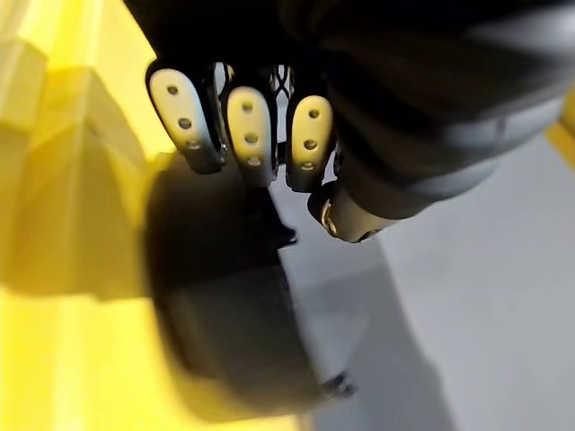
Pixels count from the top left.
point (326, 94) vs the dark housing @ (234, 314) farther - The dark housing @ (234, 314).
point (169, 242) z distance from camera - 14.6 centimetres.
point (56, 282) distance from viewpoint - 8.8 centimetres.
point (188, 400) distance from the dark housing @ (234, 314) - 5.2 centimetres.
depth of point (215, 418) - 15.2 centimetres.
